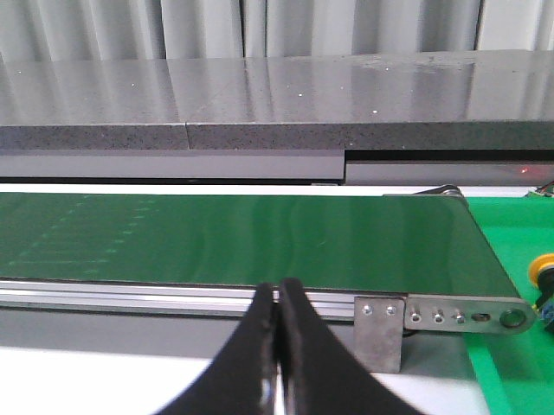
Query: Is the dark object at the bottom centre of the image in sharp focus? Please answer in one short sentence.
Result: No, the dark object at the bottom centre appears blurred.
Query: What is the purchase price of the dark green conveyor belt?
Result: The photo cannot tell.
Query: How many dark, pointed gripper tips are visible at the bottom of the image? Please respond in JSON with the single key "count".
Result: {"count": 1}
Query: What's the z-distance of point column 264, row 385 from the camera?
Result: Roughly 0.069 m from the viewpoint.
